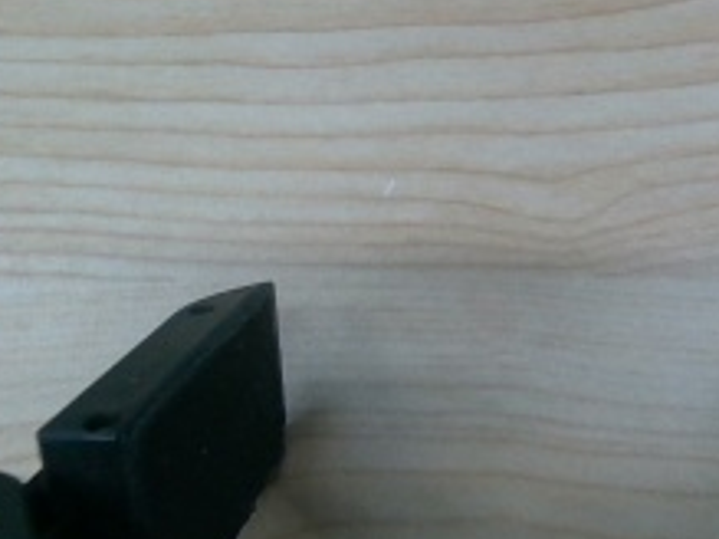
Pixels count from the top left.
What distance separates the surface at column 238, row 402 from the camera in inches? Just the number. 3.2
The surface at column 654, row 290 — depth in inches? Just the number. 4.3
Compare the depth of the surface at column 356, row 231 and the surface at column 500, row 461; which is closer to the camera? surface at column 500, row 461
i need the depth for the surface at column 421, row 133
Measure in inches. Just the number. 5.1
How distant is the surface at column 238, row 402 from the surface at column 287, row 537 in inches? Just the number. 1.2
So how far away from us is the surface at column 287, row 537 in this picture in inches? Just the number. 4.0
